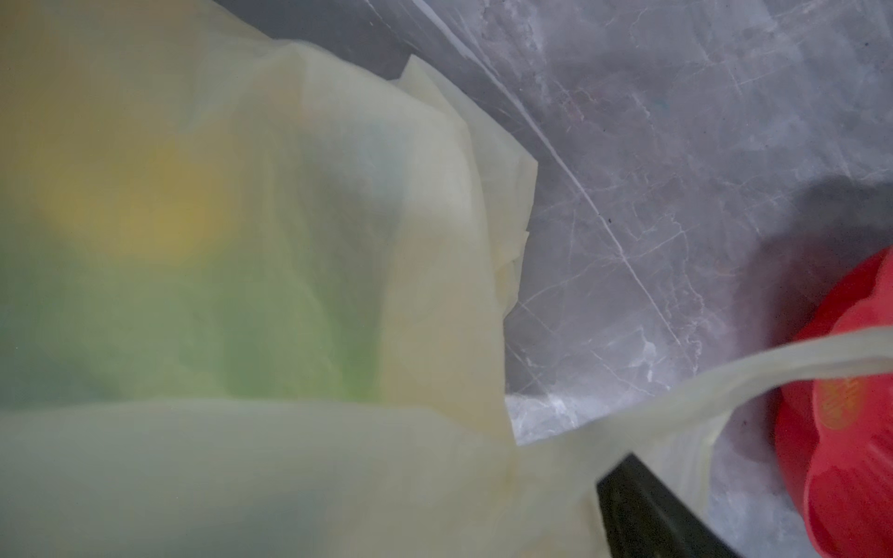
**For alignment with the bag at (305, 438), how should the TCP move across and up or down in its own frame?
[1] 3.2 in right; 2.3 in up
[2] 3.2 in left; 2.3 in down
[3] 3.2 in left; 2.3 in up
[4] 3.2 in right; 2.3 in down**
[2]

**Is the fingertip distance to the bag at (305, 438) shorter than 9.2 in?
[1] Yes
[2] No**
[1]

